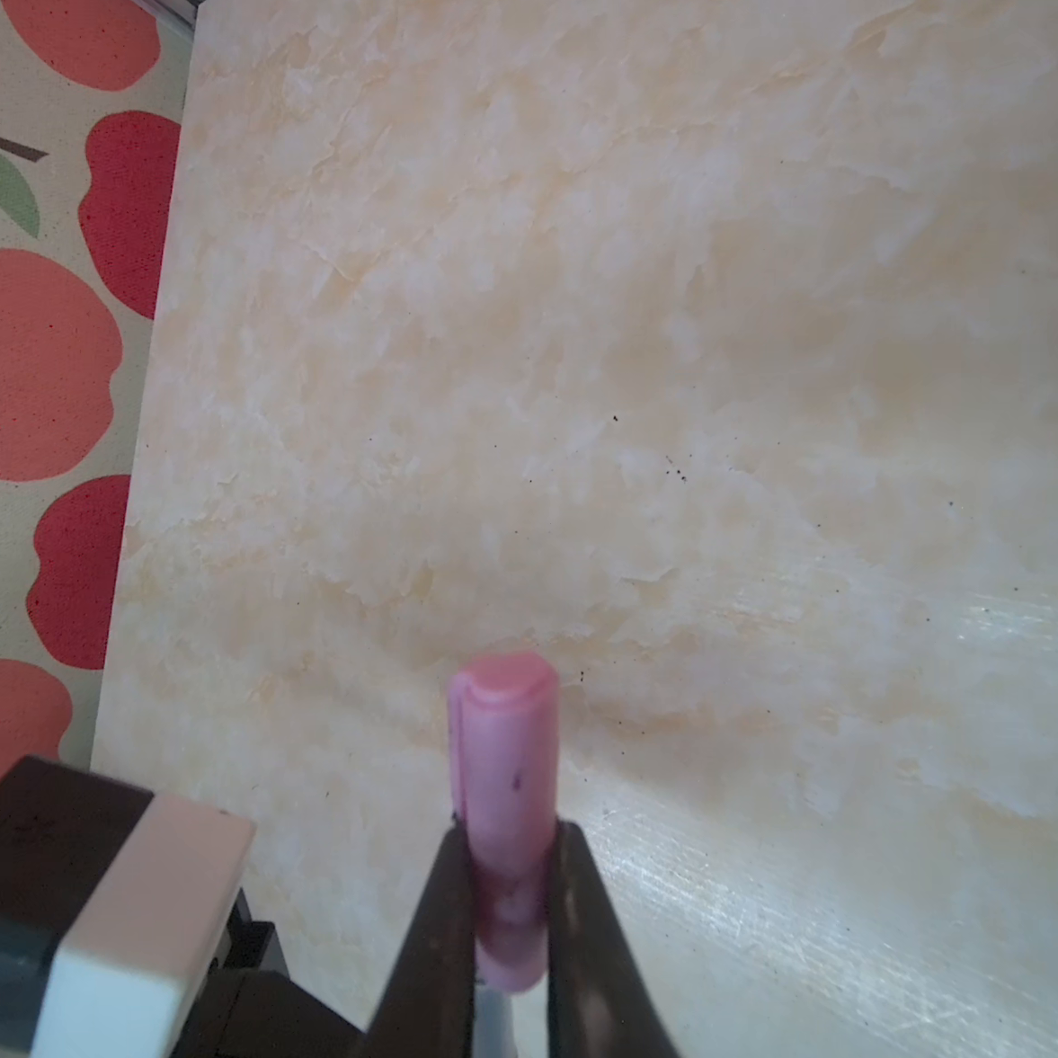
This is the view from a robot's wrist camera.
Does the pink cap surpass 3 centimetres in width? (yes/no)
No.
